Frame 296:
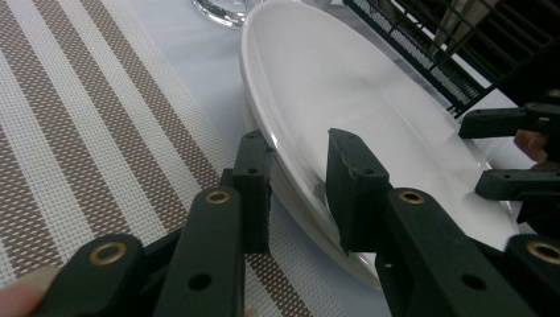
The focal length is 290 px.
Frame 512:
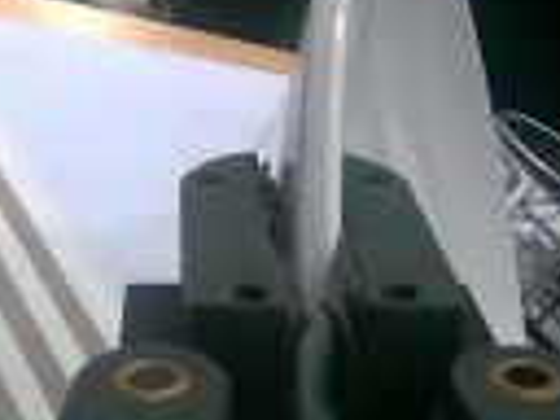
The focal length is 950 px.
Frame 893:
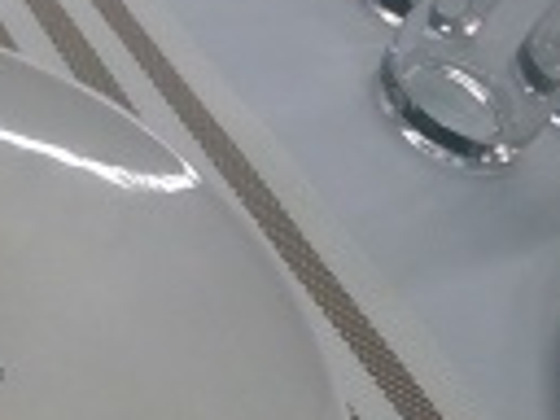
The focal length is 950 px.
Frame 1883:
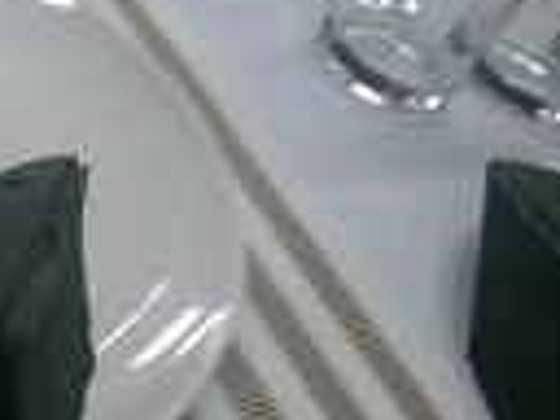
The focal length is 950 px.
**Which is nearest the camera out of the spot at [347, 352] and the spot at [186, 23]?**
spot at [347, 352]

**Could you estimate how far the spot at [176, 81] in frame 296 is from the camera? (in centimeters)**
16.8

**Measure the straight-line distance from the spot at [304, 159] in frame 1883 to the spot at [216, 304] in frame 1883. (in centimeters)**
10.0

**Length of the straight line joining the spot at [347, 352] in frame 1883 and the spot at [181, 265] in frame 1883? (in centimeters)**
5.1

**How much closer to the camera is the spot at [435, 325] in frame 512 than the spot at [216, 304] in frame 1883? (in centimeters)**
12.6

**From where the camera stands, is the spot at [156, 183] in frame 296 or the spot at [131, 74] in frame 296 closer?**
spot at [156, 183] in frame 296

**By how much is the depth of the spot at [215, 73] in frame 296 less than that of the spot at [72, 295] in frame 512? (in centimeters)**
14.8

